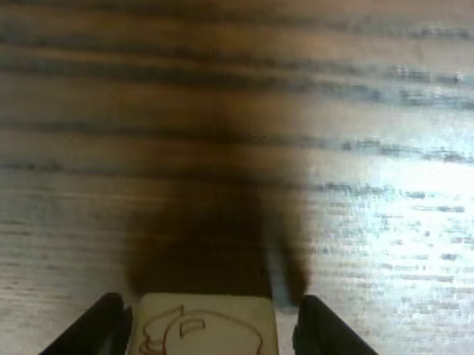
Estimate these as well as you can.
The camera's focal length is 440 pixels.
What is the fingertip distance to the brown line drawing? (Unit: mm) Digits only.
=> 11
